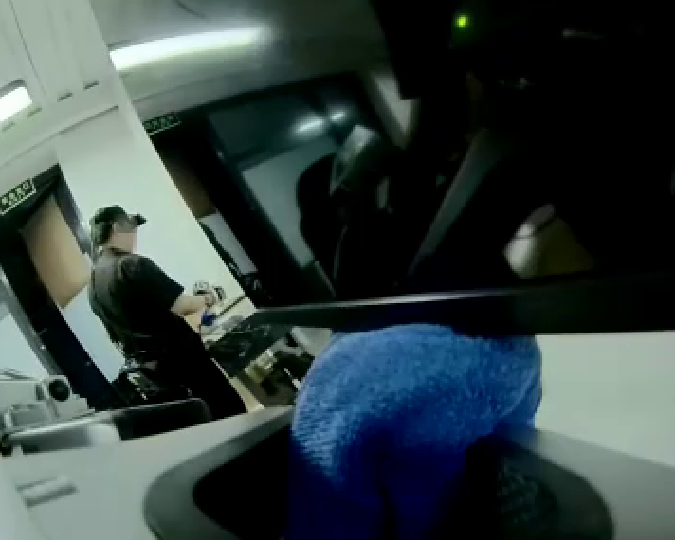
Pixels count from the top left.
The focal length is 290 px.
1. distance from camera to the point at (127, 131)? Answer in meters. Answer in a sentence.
The camera is 1.98 m from the point at (127, 131).
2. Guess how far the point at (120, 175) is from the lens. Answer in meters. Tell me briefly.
Estimated at 1.95 m.
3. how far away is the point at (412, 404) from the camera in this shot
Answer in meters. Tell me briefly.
0.08 m.
